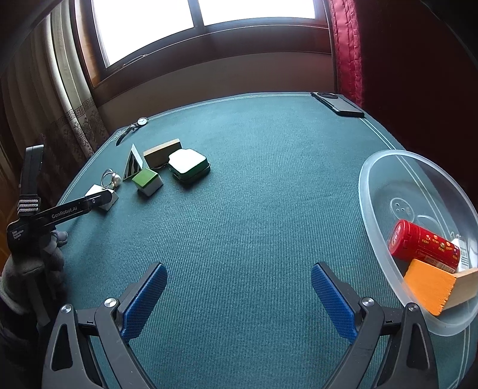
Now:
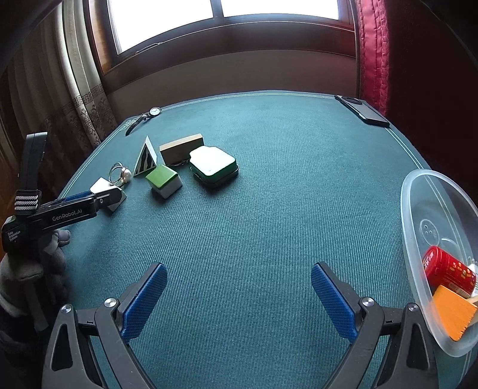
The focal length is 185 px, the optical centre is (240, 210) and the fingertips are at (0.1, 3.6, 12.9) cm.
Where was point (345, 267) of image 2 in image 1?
[304, 244]
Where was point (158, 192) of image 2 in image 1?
[142, 191]
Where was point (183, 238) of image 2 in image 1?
[162, 227]
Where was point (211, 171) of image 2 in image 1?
[185, 169]
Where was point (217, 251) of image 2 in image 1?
[188, 235]
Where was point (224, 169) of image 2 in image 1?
[196, 166]
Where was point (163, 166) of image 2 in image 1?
[147, 169]
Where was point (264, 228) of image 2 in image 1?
[229, 213]
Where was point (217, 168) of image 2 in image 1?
[190, 166]
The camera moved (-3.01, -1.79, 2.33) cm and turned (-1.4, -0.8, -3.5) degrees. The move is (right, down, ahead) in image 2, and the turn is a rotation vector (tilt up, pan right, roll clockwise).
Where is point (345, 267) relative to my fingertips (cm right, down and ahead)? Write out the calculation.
Same point in image 1: (304, 244)
Lens distortion: too large to triangulate
Estimated depth ≈ 12.9 cm
Right of the camera ≈ 8.7 cm
Down from the camera ≈ 4.7 cm
Offset = (right, down, depth) − fingertips = (8.7, 4.7, 12.9) − (0.1, 3.6, 12.9) = (8.6, 1.1, 0.0) cm
Between the fingers? no
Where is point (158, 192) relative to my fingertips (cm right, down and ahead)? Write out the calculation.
Same point in image 1: (142, 191)
Lens distortion: too large to triangulate
Estimated depth ≈ 20.4 cm
Right of the camera ≈ -9.7 cm
Down from the camera ≈ -2.1 cm
Offset = (right, down, depth) − fingertips = (-9.7, -2.1, 20.4) − (0.1, 3.6, 12.9) = (-9.8, -5.7, 7.5) cm
Between the fingers? no
